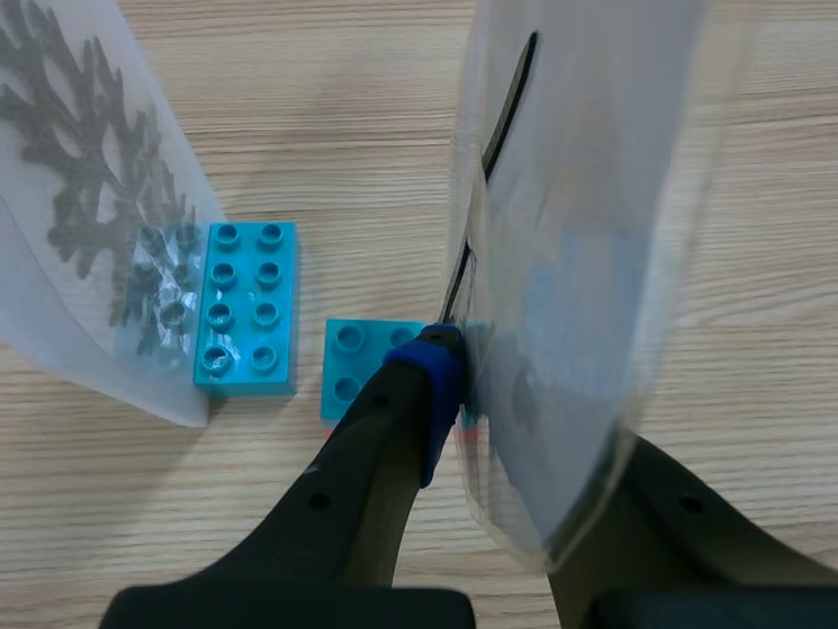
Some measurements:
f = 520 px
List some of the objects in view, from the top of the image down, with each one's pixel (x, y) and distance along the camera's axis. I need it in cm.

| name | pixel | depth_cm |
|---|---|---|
| translucent white plastic sheet | [105, 202] | 11.7 |
| blue toy brick | [246, 345] | 17.5 |
| blue toy brick | [355, 350] | 18.2 |

